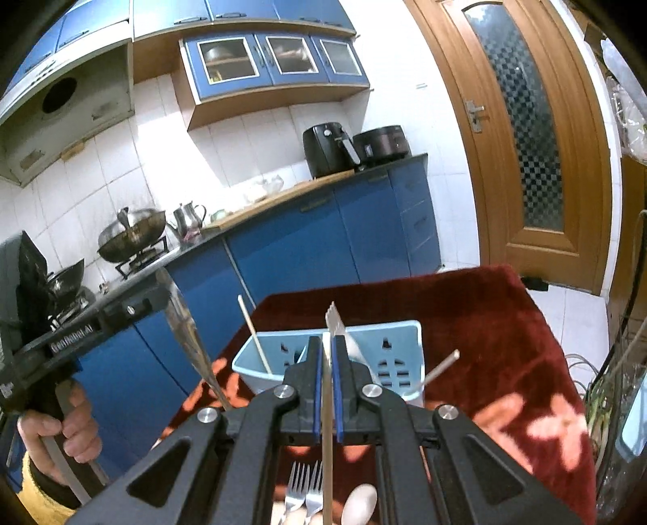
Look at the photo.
Relative to the camera, the blade near 189,340 sits at a depth of 19.2 cm.
Relative to the camera, the fork near 335,323 sits at a depth of 22.4 cm.
Relative to the camera, the wooden chopstick near 327,452 sits at a depth of 10.1 cm.
Relative to the camera, the light blue utensil box near 400,360 sits at a depth of 24.0 cm.
Relative to the camera, the red blanket near 485,323 sits at a depth of 30.0 cm.
